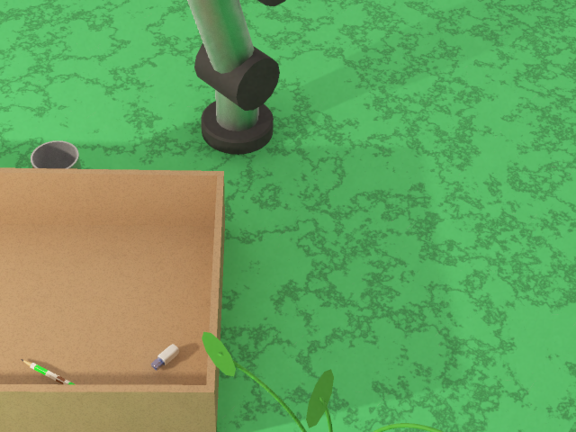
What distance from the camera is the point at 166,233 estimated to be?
1.399 meters

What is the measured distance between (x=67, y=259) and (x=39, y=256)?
0.149 feet

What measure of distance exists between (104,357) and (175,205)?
0.913 feet

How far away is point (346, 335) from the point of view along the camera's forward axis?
1.277 meters

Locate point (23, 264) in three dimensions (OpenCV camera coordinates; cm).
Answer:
(-41.6, 7.6, 134.2)

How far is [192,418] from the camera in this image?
1.108 meters

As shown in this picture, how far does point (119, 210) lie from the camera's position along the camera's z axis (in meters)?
1.381

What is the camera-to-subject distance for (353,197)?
4.849 feet

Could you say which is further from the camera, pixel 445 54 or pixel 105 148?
pixel 445 54

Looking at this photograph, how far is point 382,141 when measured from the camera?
1.582 meters

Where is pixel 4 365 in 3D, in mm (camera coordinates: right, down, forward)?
(-404, 213, 1213)

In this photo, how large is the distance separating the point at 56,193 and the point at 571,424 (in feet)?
2.772

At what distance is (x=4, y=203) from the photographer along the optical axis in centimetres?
136.5

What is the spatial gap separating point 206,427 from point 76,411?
0.170 metres

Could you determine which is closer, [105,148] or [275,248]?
[275,248]

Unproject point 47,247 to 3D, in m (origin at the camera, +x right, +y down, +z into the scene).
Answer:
(-0.387, 0.050, 1.368)

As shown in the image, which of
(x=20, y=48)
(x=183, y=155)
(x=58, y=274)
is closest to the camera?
(x=58, y=274)

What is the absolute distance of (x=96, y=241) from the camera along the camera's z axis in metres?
1.381

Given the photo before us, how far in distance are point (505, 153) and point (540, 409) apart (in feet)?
1.772

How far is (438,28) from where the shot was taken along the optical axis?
1.845 meters

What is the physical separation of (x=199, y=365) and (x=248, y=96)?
0.482 metres

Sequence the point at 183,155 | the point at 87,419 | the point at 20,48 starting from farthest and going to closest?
the point at 20,48 → the point at 183,155 → the point at 87,419
